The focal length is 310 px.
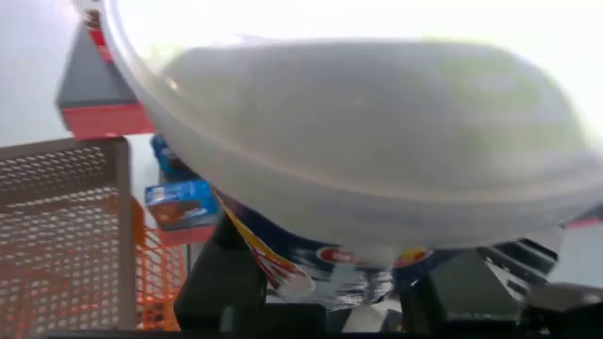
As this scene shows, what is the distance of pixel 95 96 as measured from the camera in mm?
379

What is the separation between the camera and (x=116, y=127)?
0.39m

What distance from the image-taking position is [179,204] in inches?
24.71

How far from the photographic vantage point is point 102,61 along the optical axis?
41.0 centimetres
